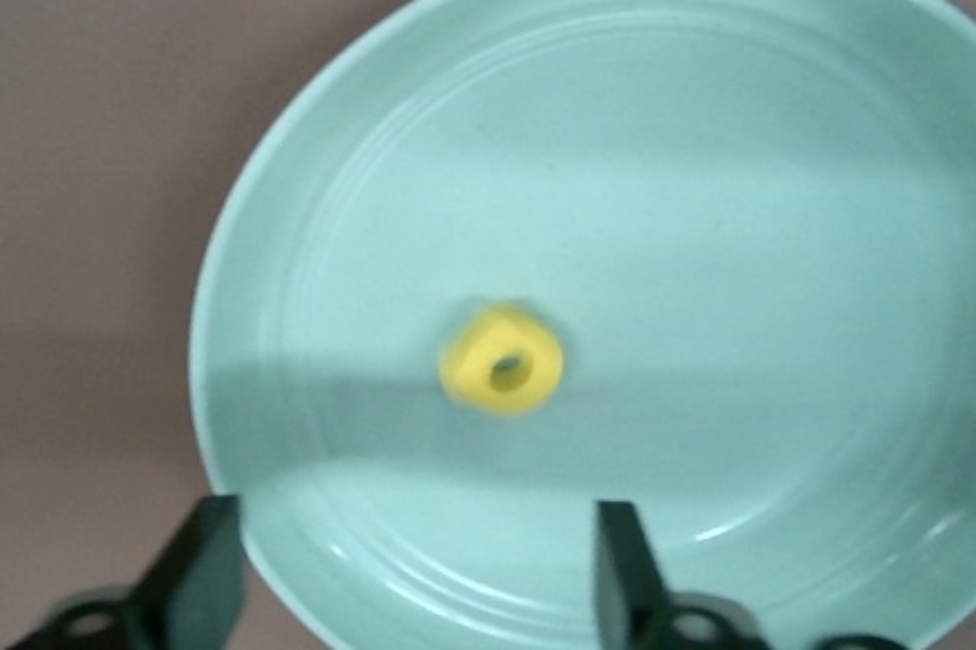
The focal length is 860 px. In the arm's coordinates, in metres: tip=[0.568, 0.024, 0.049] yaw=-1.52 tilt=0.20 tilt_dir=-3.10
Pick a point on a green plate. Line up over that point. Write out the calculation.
Green plate: pixel (830, 136)
Going straight down, the gripper lands at: (433, 410)
Error right in the picture ≈ 0.089 m
Error up in the picture ≈ 0.068 m
Picture right, in the arm's axes = (cos(yaw), sin(yaw)) = (cos(-1.52), sin(-1.52)) = (0.051, -0.999)
Picture up, in the arm's axes = (-sin(yaw), cos(yaw)) = (0.999, 0.051)
Move = error right · picture right + error up · picture up = 0.089 · (0.051, -0.999) + 0.068 · (0.999, 0.051) = (0.072, -0.085) m
Goal = tip + move = (0.568, 0.024) + (0.072, -0.085) = (0.640, -0.061) m
Length of the move = √(0.072² + (-0.085)²) = 0.111 m
Lined up already (within 0.02 m)? 0.111 ≥ 0.02, so no
